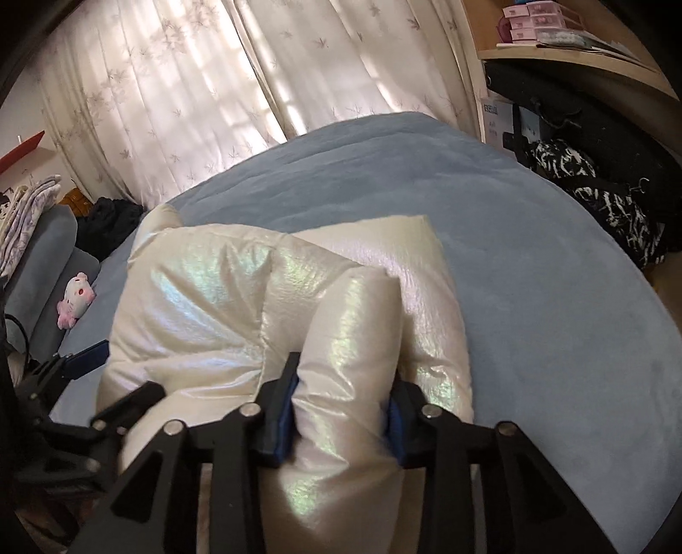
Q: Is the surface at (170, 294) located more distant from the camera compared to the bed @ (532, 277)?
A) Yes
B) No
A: B
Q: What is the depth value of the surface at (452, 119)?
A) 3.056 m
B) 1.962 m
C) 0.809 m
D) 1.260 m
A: C
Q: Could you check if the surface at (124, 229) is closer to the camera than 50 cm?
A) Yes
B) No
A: B
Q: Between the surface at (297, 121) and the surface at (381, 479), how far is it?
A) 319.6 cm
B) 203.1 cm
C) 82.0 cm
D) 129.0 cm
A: D
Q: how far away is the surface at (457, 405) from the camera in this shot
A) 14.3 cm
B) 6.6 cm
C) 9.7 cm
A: C
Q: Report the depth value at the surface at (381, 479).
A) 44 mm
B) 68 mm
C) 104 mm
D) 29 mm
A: B
